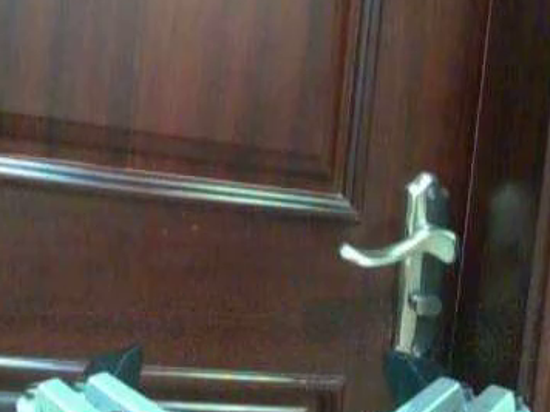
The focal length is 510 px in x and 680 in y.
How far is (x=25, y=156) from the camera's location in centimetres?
43.2

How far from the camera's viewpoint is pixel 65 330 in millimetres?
453

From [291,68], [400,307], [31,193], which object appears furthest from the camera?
[400,307]

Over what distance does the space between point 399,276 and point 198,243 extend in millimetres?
205

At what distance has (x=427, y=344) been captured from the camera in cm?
52.2

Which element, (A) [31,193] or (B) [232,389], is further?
(B) [232,389]

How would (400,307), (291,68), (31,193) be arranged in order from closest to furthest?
(31,193), (291,68), (400,307)

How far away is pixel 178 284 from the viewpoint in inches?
18.59

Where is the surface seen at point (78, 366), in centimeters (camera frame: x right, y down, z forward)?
(-18.4, 11.2, 45.6)

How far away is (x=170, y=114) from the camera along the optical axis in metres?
0.459

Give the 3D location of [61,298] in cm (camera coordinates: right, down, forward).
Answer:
(-19.7, 6.4, 44.9)

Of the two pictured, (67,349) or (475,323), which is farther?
(475,323)

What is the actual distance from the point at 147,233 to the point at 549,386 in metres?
0.362

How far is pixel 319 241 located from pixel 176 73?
18.3 cm

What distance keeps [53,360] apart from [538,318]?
43.1 centimetres

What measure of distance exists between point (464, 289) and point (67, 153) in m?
0.398

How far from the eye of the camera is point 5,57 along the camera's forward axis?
0.421m

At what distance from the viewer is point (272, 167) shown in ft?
1.594

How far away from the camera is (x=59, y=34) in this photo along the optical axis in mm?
430

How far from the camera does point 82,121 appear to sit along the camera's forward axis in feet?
1.447

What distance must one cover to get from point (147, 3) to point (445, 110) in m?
0.304

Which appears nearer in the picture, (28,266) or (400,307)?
(28,266)

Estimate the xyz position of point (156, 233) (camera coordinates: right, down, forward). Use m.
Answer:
(-0.111, 0.019, 0.463)
